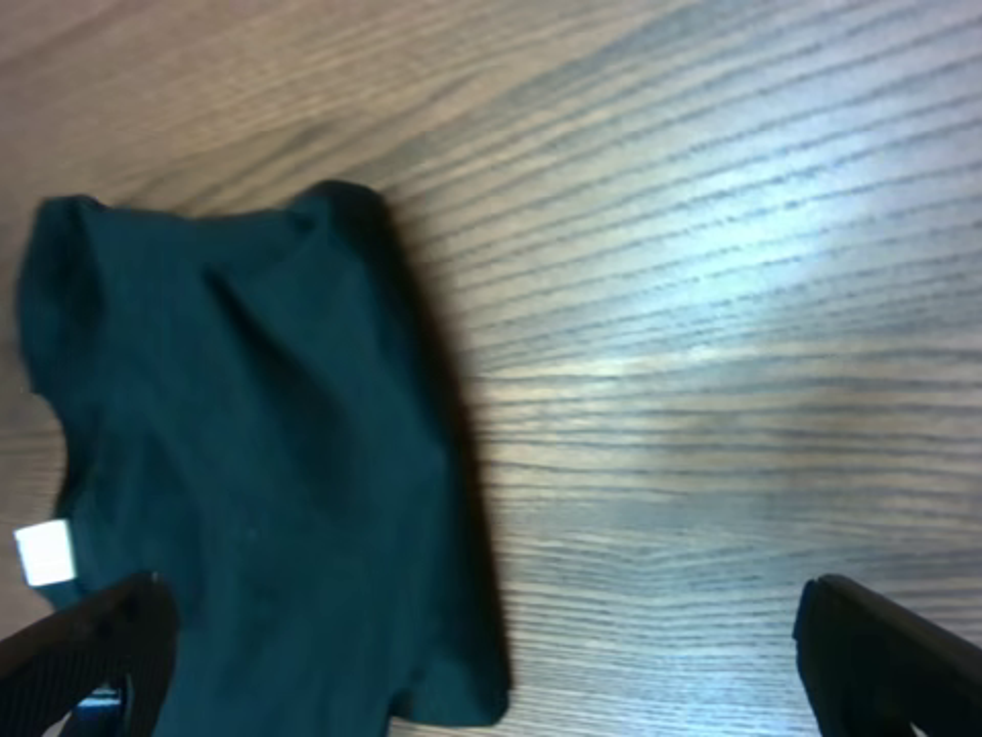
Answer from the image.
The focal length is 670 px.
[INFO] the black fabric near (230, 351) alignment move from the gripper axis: left by 4.4 inches and down by 1.6 inches
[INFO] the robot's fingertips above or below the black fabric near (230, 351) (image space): below
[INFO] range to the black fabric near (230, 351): 11.2 inches
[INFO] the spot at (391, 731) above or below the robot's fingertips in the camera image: below
